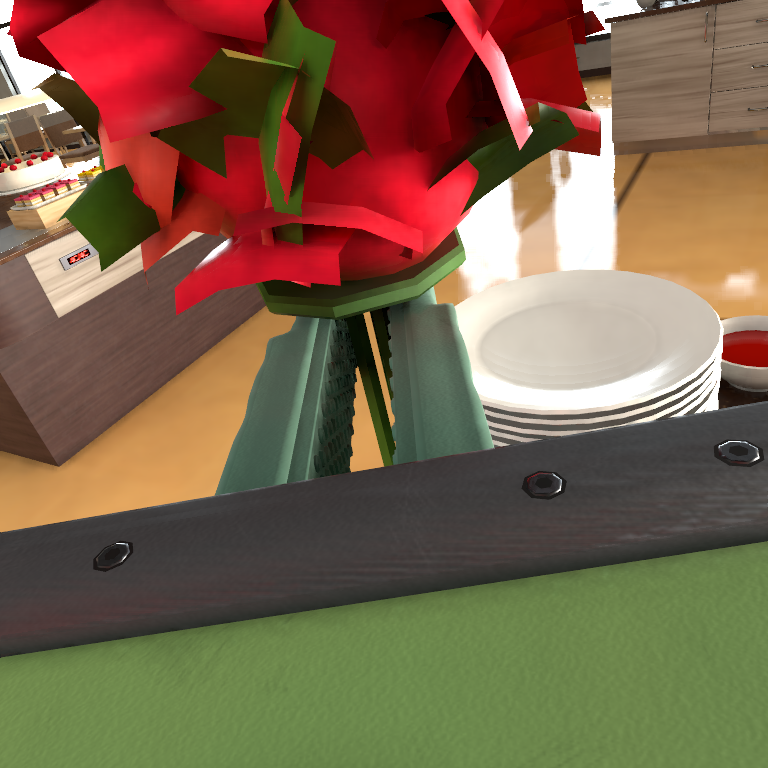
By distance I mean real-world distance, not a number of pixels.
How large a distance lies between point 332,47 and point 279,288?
7.0cm

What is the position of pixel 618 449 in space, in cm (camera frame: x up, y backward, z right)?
(-0.7, -7.1, 2.7)

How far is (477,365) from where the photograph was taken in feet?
1.673

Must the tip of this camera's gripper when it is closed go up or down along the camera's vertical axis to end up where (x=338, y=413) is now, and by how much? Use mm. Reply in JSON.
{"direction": "down", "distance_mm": 29}

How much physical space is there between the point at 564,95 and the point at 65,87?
3.84 inches

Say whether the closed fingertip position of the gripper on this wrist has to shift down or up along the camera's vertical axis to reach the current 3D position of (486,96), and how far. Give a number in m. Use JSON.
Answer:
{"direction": "up", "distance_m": 0.034}

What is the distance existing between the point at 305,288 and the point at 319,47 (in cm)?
6.5

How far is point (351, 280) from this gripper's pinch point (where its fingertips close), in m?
0.040

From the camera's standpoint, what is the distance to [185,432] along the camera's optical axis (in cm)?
252.3

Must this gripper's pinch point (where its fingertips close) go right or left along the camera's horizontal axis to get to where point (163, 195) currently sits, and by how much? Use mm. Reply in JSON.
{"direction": "left", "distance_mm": 39}

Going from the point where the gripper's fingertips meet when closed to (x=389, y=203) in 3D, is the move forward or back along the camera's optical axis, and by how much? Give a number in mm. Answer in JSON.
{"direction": "back", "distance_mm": 66}

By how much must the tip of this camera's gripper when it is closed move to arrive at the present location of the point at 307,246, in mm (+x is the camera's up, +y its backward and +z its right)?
(0, 80, -9)

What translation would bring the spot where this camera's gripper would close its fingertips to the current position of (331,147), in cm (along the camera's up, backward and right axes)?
(1.7, 7.8, -0.5)

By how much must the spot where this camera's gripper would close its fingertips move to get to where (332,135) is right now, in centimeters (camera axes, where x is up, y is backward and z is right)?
(1.8, 8.1, -0.5)

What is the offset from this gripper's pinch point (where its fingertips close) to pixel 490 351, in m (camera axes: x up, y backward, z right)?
(0.004, -0.342, 0.093)

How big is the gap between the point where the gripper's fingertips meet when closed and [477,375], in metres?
0.316

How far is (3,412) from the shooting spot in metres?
2.455

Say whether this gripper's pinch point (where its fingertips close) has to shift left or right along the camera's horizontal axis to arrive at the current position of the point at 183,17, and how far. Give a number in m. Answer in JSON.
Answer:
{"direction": "left", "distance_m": 0.029}

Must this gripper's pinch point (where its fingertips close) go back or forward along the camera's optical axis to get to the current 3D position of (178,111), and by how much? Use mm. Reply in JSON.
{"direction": "back", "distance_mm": 88}

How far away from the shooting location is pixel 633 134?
167.93 inches
